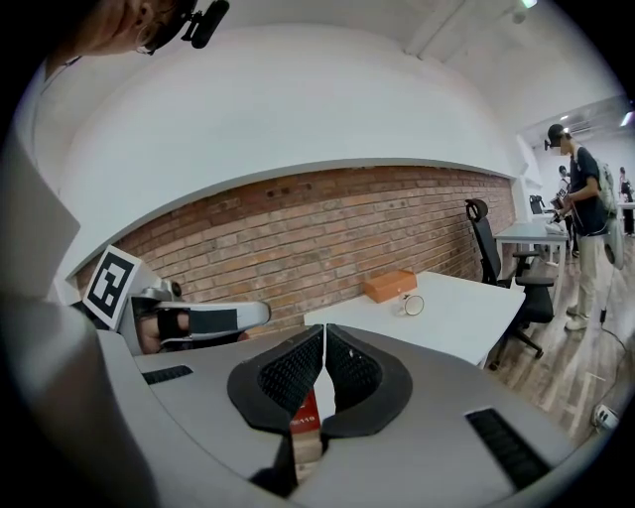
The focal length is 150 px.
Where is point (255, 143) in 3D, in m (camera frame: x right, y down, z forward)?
(-0.292, -0.465, 0.520)

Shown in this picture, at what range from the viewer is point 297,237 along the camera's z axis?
724 mm

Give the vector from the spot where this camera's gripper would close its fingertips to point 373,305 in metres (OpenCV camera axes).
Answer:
(0.238, 0.194, 0.558)

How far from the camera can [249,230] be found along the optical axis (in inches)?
26.80

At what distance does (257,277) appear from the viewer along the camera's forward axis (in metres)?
0.70

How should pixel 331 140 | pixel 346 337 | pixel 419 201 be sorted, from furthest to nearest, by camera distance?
1. pixel 419 201
2. pixel 331 140
3. pixel 346 337

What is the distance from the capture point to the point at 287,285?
2.376 ft

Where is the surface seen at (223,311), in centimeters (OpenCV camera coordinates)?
(-8.7, 5.1, 11.1)

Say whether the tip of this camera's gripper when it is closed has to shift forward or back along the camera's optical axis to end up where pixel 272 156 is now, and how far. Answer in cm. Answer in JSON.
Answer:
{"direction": "forward", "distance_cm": 43.6}

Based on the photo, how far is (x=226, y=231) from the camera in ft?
2.16

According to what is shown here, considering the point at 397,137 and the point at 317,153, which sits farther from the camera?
the point at 397,137

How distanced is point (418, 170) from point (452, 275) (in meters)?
0.82

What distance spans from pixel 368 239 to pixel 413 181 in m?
0.52

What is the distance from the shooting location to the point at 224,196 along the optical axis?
2.128 ft

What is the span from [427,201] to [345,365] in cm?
111.5

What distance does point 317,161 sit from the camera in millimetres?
583

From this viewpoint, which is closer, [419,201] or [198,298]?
[198,298]

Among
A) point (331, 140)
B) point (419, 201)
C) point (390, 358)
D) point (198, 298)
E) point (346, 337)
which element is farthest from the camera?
point (419, 201)

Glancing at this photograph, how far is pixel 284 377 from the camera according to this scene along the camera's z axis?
6.4 centimetres

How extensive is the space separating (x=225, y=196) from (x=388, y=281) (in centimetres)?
92.5

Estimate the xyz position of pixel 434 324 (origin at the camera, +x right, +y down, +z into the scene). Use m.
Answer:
(0.366, 0.241, 0.406)

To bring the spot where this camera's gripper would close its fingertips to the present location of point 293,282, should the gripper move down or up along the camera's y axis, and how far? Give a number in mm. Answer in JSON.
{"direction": "down", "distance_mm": 94}

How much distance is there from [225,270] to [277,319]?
364mm

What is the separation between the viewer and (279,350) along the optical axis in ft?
0.23

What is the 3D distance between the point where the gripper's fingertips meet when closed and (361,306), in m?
0.65

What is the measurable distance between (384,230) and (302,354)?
83.2 cm

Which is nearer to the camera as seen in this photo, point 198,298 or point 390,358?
point 390,358
